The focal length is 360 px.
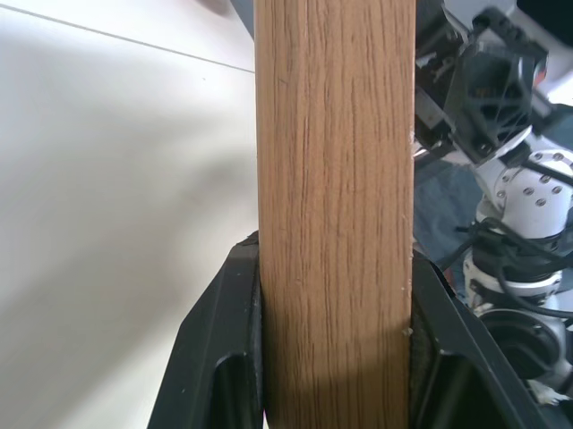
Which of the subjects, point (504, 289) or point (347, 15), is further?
point (504, 289)

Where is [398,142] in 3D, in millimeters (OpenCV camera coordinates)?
(21, -14, 67)

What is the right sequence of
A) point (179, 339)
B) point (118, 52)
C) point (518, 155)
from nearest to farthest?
1. point (179, 339)
2. point (518, 155)
3. point (118, 52)

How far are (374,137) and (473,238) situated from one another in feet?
0.817

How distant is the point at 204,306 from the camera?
0.215 ft

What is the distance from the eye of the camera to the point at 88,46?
29.5 centimetres

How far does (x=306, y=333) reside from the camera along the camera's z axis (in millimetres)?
66

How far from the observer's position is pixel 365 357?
6.5 centimetres

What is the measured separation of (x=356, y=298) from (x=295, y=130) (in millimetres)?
34

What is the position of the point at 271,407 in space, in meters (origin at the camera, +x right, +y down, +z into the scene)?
(-0.003, 0.039, 0.071)

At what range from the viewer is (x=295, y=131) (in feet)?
0.223

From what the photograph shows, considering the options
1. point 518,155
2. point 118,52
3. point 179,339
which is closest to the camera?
point 179,339

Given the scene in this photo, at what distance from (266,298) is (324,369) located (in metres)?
0.017

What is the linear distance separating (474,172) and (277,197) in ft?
0.723

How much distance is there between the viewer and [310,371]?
6.7 cm

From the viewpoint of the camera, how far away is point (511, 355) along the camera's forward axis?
27.3 centimetres

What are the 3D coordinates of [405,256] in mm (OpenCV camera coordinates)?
(22, 7, 66)

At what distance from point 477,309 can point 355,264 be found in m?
0.277

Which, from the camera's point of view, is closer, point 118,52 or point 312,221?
point 312,221

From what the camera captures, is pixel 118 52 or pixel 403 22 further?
pixel 118 52

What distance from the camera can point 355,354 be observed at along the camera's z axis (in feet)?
0.214

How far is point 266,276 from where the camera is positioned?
7.0cm
